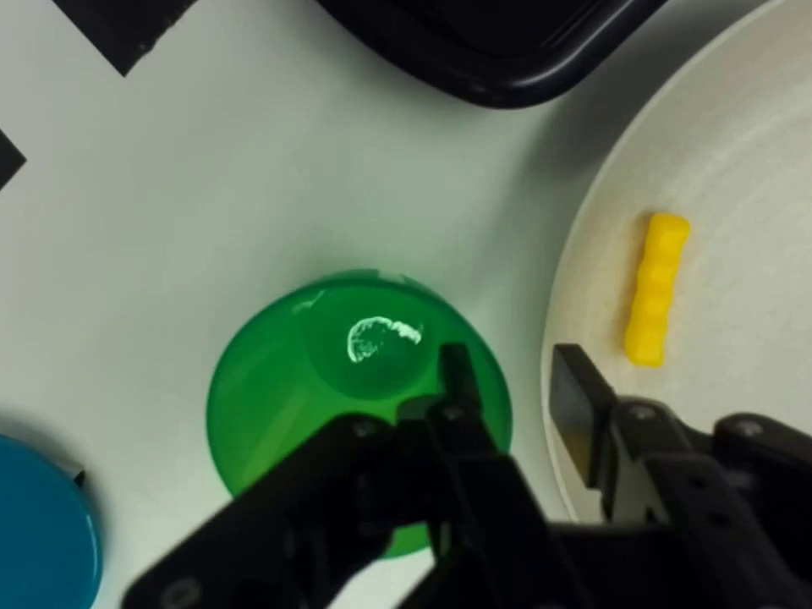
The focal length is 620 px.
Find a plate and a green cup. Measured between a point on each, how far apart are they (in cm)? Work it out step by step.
Plate: pixel (794, 348), depth ≈ 22.6 cm
Green cup: pixel (332, 356), depth ≈ 19.5 cm
Difference in the image plane ≈ 16.5 cm
Depth difference = 22.6 − 19.5 = 3.1 cm
Distance = √(difference in the image plane² + depth difference²) = √(16.5² + 3.1²) = 16.8 cm
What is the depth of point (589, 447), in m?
0.141
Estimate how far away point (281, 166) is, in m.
0.225
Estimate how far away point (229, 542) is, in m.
0.090
